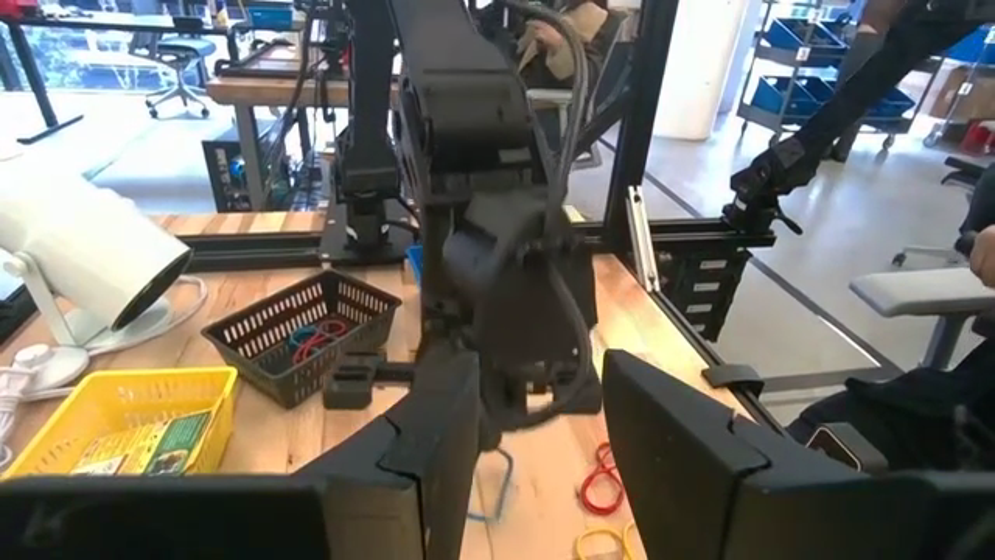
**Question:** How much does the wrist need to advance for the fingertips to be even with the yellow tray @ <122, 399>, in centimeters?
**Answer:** 25.1 centimeters

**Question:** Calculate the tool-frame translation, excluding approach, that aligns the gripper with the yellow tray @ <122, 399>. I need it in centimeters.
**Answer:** left by 31.9 centimeters; down by 17.0 centimeters

